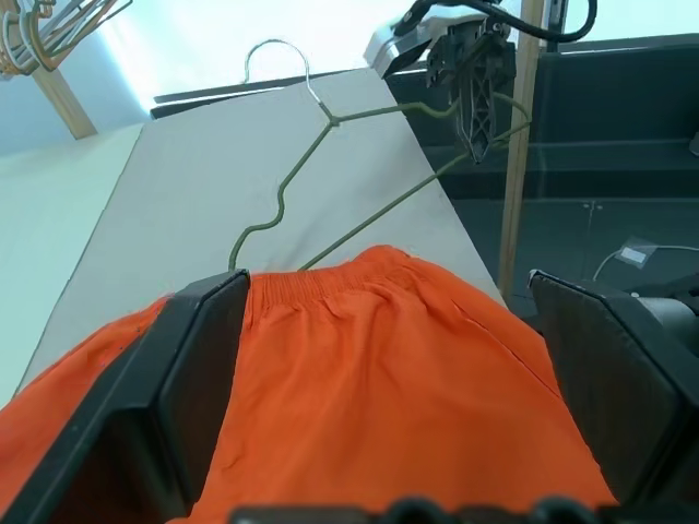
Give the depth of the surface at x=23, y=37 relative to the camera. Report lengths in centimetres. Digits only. 53.6
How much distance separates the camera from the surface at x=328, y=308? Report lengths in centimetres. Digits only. 30.0
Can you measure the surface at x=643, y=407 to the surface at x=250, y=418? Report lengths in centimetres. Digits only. 22.6
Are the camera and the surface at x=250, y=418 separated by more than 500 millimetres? No
